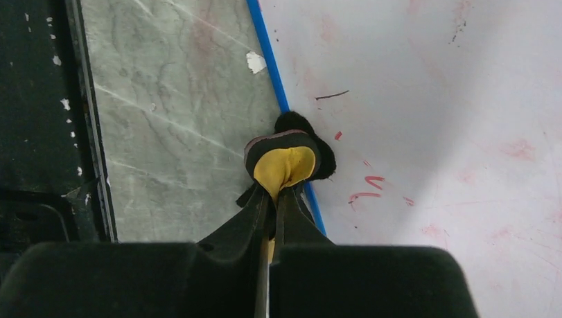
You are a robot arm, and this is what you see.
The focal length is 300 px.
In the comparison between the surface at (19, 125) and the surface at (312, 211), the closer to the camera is the surface at (19, 125).
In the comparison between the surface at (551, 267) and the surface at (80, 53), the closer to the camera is the surface at (80, 53).
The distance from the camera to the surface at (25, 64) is 13.1 cm.
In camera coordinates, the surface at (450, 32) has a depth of 13.5 cm.
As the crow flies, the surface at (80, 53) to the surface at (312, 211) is 14.5 cm.
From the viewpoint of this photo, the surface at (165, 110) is 14.8 cm away.
